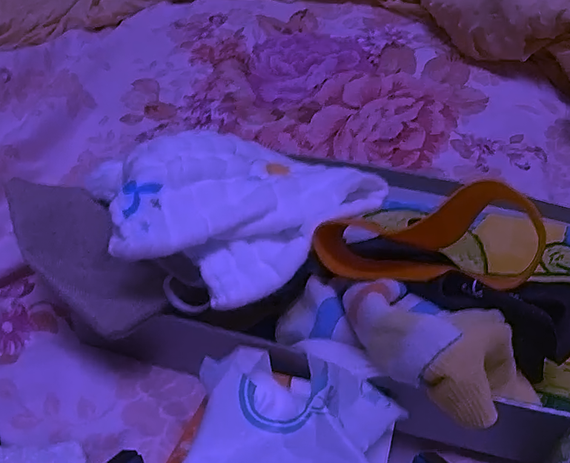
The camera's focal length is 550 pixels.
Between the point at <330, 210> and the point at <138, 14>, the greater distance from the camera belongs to the point at <138, 14>.
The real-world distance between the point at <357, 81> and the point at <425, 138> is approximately 0.097 metres.
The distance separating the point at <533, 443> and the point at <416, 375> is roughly 0.066 metres.
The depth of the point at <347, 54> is 0.567 metres.
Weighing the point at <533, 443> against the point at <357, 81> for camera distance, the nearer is the point at <533, 443>.
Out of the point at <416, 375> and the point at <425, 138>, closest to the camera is the point at <416, 375>.
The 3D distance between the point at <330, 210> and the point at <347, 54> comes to 0.371 metres.
